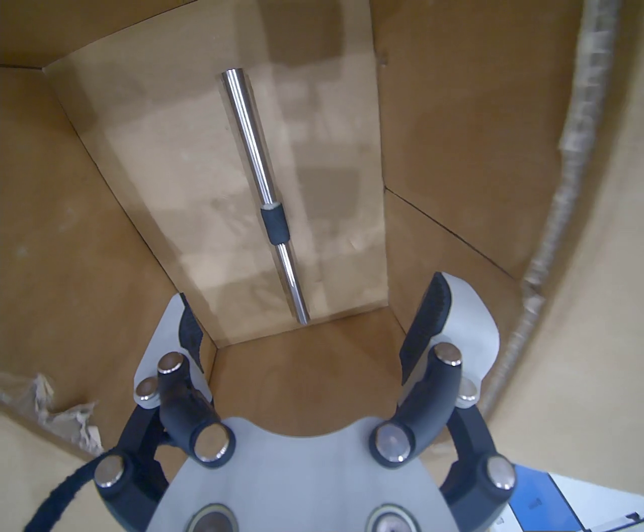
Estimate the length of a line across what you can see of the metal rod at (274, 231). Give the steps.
Physical span ≈ 23.2 cm
Endpoints: (232, 69), (298, 322)
Apparent span = √((298 − 232)² + (322 − 69)²) = 261 px
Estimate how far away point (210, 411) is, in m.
0.070
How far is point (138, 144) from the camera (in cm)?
17.5
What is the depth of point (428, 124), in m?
0.118
